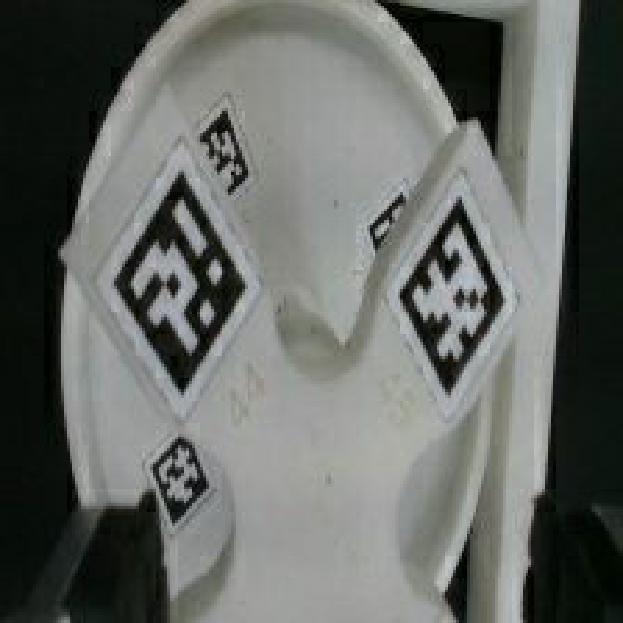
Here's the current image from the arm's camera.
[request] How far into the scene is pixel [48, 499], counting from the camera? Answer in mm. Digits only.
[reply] 216
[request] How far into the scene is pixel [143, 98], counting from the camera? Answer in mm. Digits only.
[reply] 197
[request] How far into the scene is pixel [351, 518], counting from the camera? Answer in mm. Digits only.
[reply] 109
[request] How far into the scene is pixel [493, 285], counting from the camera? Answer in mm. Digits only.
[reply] 112
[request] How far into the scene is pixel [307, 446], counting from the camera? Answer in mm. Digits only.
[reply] 106
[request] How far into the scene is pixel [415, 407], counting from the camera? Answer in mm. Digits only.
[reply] 110
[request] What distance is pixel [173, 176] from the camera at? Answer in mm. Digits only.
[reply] 96
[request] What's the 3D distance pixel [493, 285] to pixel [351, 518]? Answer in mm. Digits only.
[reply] 49
